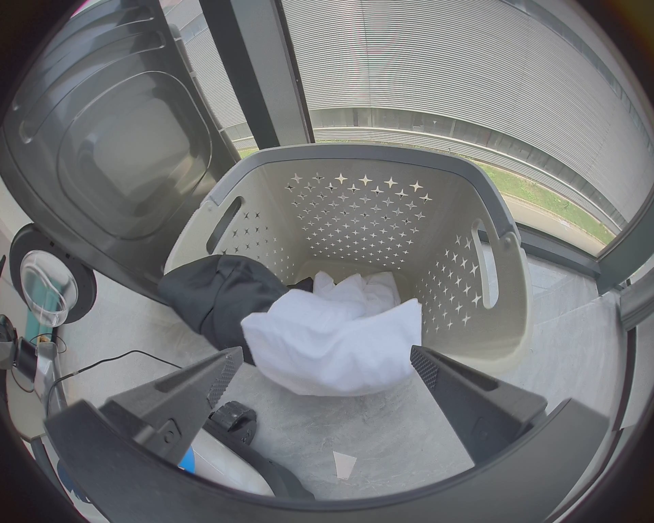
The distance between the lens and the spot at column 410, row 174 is 23.5 cm.
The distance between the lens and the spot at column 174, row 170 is 26.4 cm.
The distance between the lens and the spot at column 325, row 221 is 38.3 cm.
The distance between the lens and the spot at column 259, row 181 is 30.1 cm.
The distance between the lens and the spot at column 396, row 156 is 21.9 cm.
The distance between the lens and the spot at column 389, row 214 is 31.5 cm.
